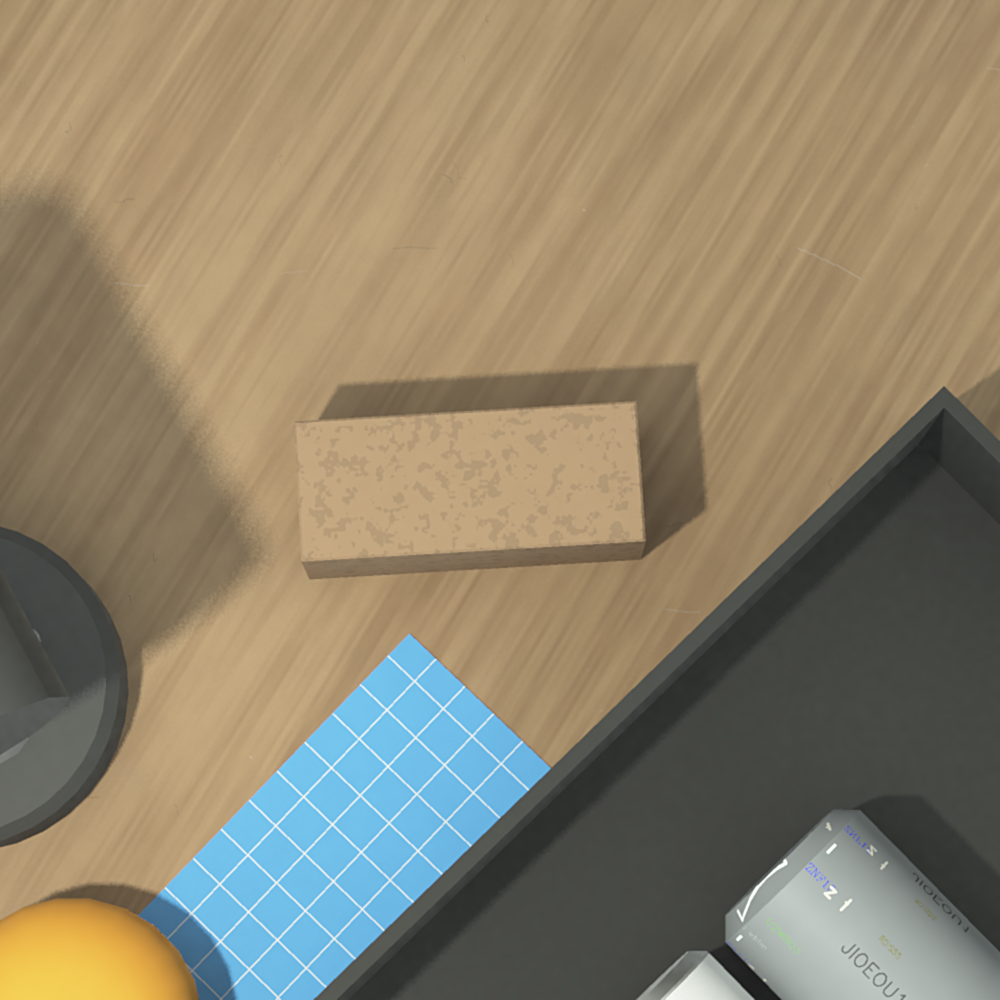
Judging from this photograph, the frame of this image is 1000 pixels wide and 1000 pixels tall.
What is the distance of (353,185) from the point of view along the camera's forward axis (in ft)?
4.00

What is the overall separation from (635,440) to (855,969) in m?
0.18

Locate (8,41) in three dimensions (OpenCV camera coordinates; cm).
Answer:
(-17.0, -15.8, 122.8)

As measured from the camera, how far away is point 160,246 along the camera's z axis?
121.8cm

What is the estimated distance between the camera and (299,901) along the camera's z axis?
1.19 meters

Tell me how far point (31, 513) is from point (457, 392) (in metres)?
0.15

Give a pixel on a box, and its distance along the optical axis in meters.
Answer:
(469, 490), 1.155 meters

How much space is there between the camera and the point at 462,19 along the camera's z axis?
122.9 centimetres

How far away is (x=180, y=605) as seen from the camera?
1200 millimetres

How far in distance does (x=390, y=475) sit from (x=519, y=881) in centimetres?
14.4

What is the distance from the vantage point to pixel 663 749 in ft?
3.90

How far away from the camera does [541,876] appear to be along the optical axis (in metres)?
1.18

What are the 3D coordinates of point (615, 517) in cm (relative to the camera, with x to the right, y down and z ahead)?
(3.7, 0.6, 115.4)

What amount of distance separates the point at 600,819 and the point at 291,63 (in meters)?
0.28

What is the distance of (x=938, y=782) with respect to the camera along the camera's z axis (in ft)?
3.89
